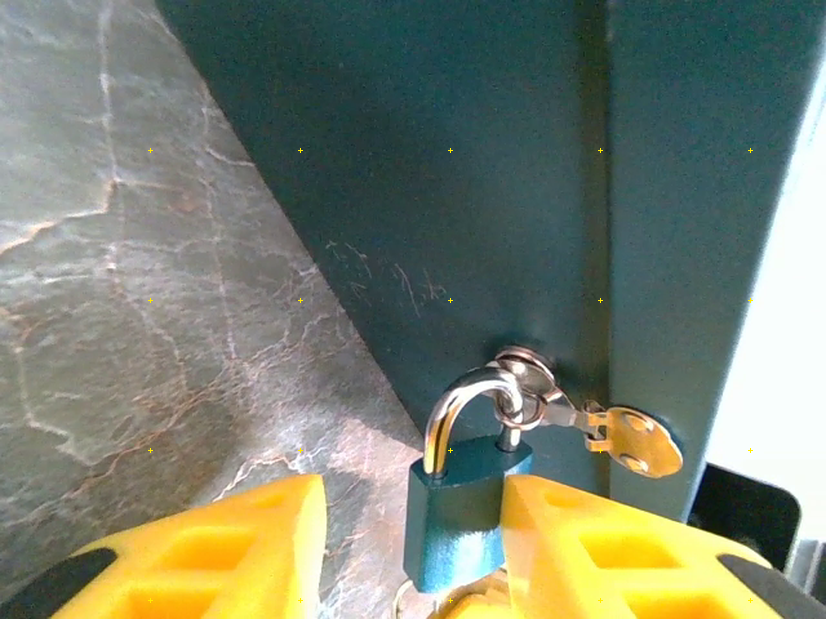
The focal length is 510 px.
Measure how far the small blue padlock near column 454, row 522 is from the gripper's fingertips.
About 10 millimeters
